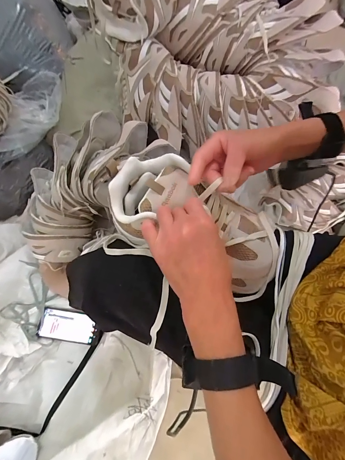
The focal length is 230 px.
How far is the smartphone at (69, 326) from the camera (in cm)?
62.7
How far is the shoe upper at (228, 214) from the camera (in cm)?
31.9
